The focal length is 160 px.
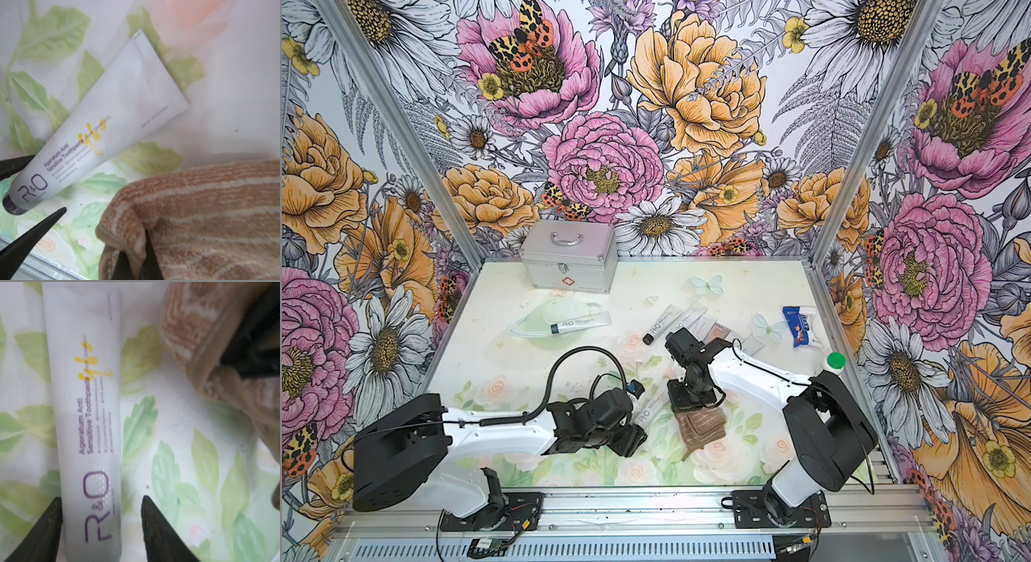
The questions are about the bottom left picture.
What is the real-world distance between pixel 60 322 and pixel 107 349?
1.12 inches

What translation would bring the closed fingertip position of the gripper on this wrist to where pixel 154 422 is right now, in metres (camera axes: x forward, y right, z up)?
(0.017, 0.030, 0.049)

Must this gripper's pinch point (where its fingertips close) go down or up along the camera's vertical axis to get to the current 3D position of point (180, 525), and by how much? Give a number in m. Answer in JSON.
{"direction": "down", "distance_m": 0.018}

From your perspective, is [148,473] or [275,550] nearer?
[148,473]

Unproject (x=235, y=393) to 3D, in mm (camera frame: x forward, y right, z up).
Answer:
(77, 39, 12)

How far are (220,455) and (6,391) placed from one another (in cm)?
15.0

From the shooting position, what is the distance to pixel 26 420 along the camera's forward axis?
0.258 feet

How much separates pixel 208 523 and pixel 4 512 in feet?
0.45

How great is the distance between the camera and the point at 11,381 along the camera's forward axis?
7.6cm

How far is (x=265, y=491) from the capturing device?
150 mm

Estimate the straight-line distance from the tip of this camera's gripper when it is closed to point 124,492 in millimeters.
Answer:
15

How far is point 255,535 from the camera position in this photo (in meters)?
0.14

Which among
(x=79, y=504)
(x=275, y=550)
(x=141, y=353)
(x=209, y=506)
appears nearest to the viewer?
(x=79, y=504)

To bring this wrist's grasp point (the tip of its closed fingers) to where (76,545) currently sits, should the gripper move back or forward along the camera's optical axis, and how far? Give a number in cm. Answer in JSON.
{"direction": "back", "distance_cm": 2.1}

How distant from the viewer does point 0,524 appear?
7.4 centimetres

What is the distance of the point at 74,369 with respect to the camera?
74mm

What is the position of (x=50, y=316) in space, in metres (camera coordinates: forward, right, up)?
(0.077, -0.049, 0.055)

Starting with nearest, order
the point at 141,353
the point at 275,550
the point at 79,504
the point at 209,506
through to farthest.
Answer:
the point at 79,504, the point at 141,353, the point at 209,506, the point at 275,550

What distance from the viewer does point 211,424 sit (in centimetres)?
13.0

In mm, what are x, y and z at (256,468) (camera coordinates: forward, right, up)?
(146, 88, -34)

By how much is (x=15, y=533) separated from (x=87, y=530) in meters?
0.05

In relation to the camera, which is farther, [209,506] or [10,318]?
[209,506]

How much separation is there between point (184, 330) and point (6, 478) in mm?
114

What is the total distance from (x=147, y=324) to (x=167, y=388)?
0.04m

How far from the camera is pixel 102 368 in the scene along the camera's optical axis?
0.269 feet

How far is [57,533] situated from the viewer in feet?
0.26

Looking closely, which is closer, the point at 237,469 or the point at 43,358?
the point at 43,358
